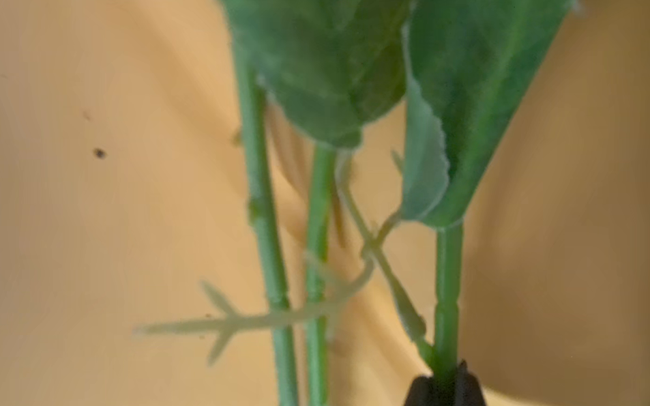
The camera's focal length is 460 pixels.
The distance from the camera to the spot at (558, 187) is 0.089 meters.
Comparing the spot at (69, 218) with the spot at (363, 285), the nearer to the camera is the spot at (363, 285).
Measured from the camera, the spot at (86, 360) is 0.189 meters away.
